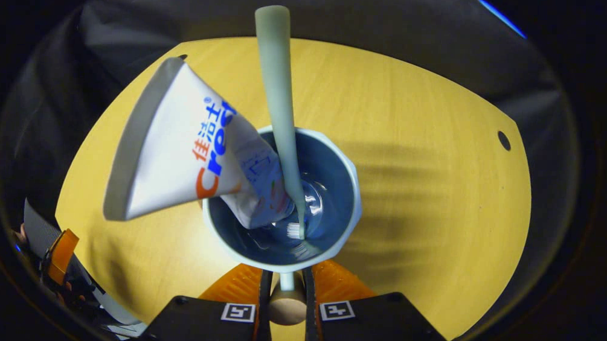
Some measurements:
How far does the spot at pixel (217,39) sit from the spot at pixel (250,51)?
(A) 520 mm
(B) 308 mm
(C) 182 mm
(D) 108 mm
(C) 182 mm
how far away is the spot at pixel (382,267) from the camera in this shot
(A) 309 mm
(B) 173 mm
(B) 173 mm
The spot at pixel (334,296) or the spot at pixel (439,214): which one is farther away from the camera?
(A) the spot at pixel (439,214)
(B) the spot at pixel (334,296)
(A) the spot at pixel (439,214)
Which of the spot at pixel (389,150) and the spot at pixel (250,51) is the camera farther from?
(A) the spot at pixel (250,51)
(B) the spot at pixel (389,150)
(A) the spot at pixel (250,51)
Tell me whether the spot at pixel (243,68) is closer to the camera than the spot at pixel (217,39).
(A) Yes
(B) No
(A) Yes
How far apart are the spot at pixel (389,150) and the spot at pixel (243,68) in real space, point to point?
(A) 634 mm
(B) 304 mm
(B) 304 mm
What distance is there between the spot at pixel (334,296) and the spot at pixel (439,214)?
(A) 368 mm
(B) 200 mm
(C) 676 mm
(B) 200 mm
